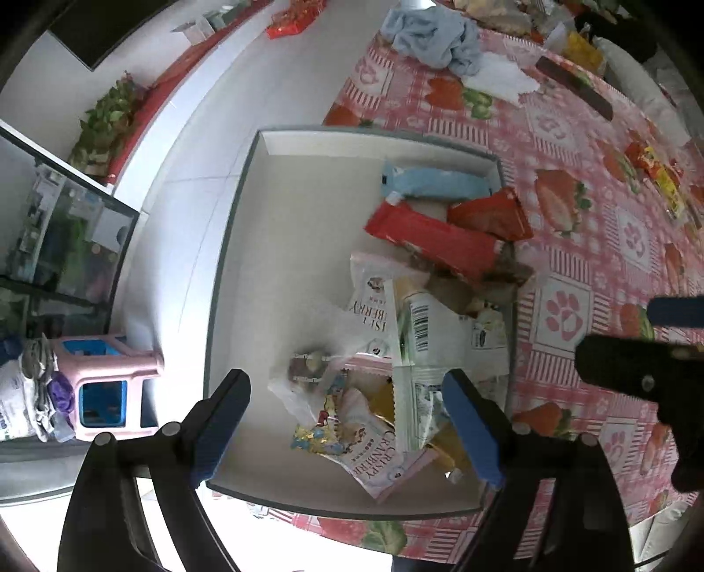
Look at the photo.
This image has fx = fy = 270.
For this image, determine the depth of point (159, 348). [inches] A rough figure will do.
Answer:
approximately 34 in
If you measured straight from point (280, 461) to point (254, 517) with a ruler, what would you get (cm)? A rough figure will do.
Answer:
approximately 12 cm
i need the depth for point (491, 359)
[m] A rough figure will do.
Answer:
approximately 0.14 m
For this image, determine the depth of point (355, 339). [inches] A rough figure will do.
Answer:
approximately 7 in
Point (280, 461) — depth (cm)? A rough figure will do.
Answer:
approximately 17 cm
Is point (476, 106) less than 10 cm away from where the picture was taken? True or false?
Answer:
false
